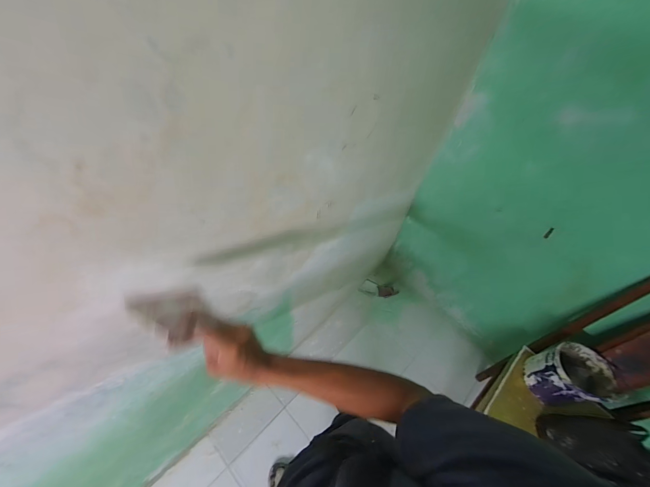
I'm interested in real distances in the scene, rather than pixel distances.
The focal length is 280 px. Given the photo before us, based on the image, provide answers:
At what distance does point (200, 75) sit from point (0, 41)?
0.153 m

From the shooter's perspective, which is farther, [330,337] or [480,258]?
[330,337]

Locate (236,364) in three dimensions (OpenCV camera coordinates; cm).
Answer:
(-12.0, 16.6, 37.8)

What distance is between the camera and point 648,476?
77.2 centimetres

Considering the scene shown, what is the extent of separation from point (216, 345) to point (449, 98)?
106.9cm

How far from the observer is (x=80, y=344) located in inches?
16.73

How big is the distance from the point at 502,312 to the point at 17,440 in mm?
1619

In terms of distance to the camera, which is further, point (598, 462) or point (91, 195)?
point (598, 462)

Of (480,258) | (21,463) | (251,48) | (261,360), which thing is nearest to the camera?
(251,48)

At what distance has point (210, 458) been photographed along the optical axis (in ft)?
3.669

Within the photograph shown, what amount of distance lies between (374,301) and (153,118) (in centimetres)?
146.4

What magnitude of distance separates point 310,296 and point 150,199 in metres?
0.737

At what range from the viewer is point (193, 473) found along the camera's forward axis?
3.533ft

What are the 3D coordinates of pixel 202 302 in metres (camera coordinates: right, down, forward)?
(-0.208, 0.100, 0.468)

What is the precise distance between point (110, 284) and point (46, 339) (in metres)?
0.109

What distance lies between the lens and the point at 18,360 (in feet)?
1.232

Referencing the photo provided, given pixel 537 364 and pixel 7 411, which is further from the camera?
pixel 537 364

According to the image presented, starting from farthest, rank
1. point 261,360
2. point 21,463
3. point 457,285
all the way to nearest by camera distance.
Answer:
point 457,285 > point 21,463 > point 261,360

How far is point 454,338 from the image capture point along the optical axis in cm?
141.2

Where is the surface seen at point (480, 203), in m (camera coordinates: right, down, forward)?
(0.631, -0.163, 1.113)

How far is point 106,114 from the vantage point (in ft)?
0.896

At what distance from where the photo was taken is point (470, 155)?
3.242ft

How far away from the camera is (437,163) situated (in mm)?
1120
